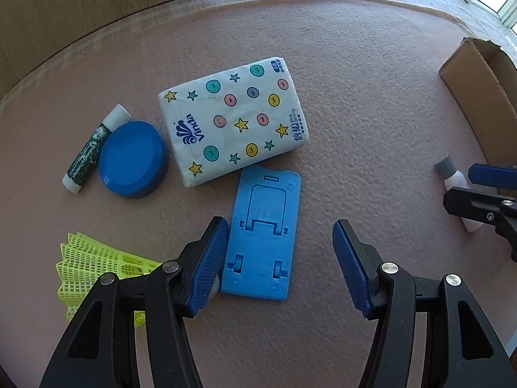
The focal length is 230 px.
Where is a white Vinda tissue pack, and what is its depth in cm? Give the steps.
Location: (233, 122)
Endpoints: (217, 72), (249, 165)
Apparent size = sqrt((249 - 217)**2 + (165 - 72)**2) = 98 px
Actual size ~ 5.2 cm
Distance = focal length * actual size / apparent size = 230 * 5.2 / 98 = 12.2 cm
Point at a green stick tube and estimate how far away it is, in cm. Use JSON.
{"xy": [95, 150], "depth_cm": 11.6}
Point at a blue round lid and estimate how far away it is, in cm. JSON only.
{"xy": [132, 159], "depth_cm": 11.9}
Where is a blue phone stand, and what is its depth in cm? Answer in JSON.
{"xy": [263, 235], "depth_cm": 12.3}
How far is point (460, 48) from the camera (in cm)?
16.9
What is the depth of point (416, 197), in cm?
15.2
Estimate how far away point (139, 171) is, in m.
0.118
